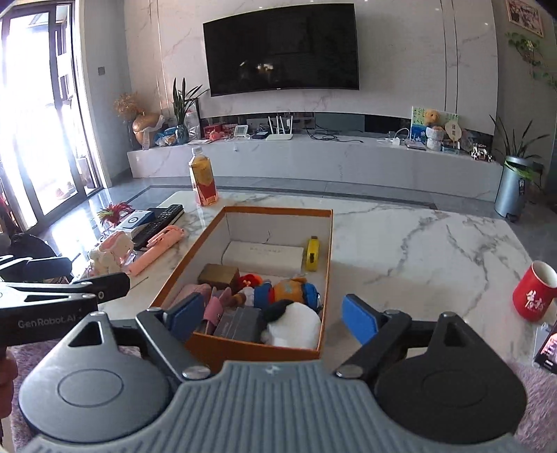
width of the juice bottle in scene - 0.069 meters.
viewer distance to the juice bottle - 0.728 meters.
